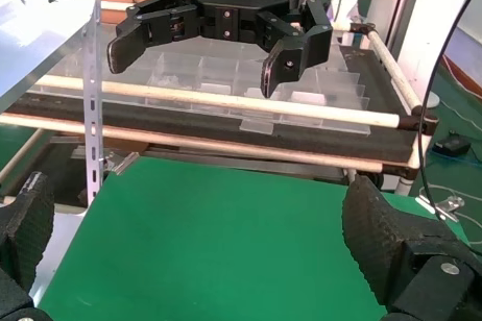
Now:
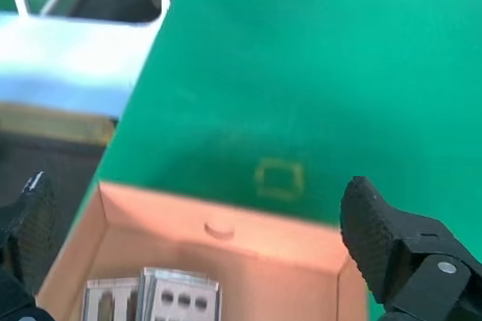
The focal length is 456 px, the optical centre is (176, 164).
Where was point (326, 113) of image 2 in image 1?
[190, 319]
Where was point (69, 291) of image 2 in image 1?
out of view
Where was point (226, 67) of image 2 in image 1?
[121, 274]
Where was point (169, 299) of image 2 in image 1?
out of view
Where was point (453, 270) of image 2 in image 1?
on the gripper
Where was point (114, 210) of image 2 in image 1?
out of view
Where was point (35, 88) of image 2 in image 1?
out of view
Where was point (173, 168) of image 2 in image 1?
out of view
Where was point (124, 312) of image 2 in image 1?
out of view
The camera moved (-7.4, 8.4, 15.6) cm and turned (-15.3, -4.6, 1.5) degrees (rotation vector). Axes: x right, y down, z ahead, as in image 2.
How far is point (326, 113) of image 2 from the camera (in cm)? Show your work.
In image 1: (190, 319)
Lens distortion: small
Corrected for the turn = (190, 319) rotated by (15.3, 4.6, -1.5) degrees = (228, 191)
Parallax in x = 228 − 326 = -98 px
Pixels from centre = 228 − 176 = 52 px
Depth = (focal length × move right − pixels from centre × move ahead) ÷ parallax = (456 × (-7.4) − 52 × 15.6) ÷ (-98) = (-3374.4 − 811.2) ÷ (-98) = -4185.6 ÷ (-98) = 42.7 cm
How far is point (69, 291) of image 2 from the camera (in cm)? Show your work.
In image 1: out of view, so can't triangulate
Estimated depth ≈ 29.1 cm
